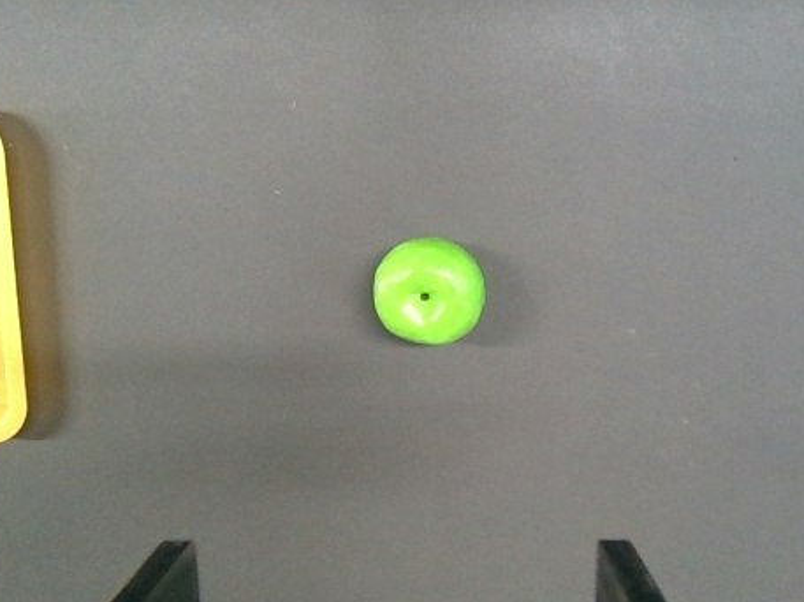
(1) Report the depth value at the apple. (Unit: cm) Round it. Digits only.
Solution: 46
(2) Can you estimate how wide the apple actually is? (Unit: cm) Round it. Digits only.
Solution: 8
